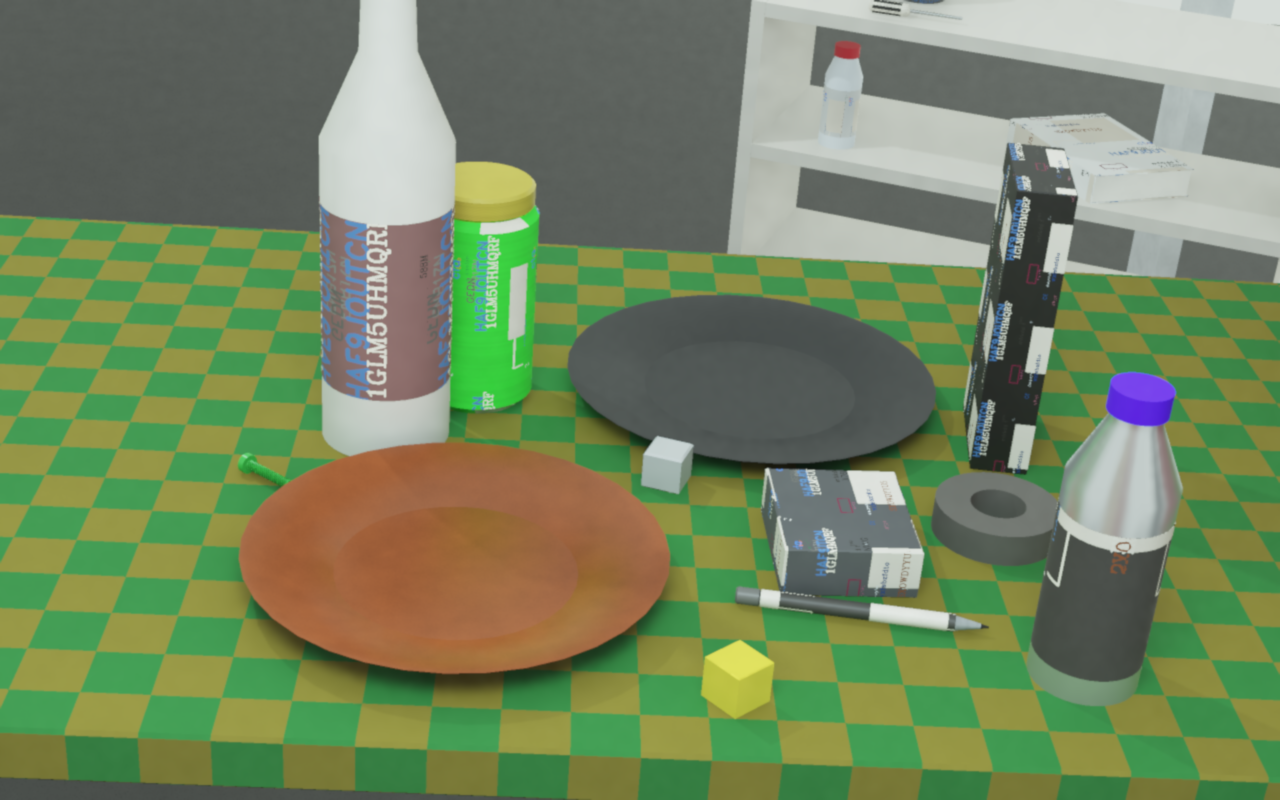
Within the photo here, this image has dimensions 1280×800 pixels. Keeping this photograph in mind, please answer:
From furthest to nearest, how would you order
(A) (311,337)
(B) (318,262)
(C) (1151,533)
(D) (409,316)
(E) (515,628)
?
(B) (318,262) > (A) (311,337) > (D) (409,316) > (E) (515,628) > (C) (1151,533)

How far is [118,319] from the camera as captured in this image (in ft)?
4.116

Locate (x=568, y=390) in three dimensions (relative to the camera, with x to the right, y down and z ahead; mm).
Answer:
(-46, -6, 1208)

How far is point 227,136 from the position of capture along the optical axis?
13.698 feet

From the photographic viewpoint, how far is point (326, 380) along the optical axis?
1.108 meters

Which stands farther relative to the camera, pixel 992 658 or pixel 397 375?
pixel 397 375

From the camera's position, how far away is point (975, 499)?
1.091 meters

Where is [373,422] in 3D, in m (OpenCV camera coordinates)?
(-0.155, 0.013, 1.100)

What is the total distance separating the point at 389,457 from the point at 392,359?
0.184 feet

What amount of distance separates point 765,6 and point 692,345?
1024mm

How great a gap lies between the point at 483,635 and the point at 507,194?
288 millimetres

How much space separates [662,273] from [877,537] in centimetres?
41.6

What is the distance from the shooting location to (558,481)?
3.532 feet

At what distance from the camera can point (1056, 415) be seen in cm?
122.3

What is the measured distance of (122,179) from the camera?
391.2cm

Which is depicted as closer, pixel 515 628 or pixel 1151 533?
pixel 1151 533

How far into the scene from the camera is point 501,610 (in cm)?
97.6
